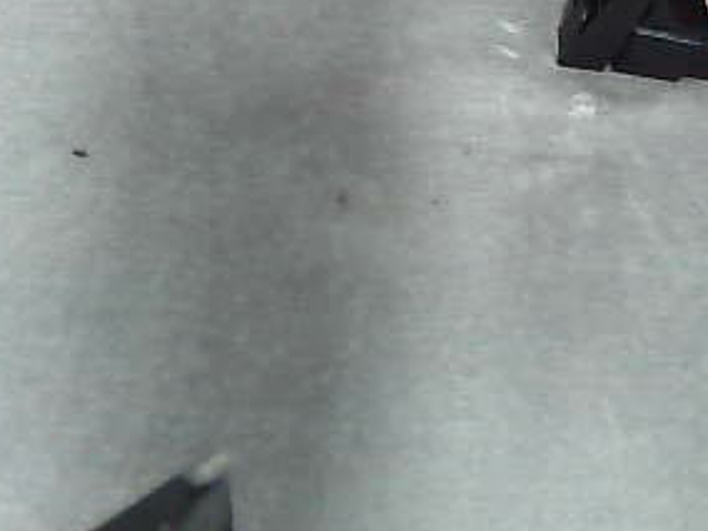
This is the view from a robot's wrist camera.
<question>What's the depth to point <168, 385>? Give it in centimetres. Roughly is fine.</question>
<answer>about 32 cm</answer>
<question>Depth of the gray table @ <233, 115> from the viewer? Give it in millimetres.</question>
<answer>about 340 mm</answer>
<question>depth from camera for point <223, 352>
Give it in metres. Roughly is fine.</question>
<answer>about 0.32 m</answer>
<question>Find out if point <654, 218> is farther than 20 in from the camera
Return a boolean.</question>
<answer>false</answer>
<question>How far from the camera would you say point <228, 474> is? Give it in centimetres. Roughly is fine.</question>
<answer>about 32 cm</answer>
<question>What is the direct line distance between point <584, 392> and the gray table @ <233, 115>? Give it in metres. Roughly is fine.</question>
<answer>about 0.13 m</answer>
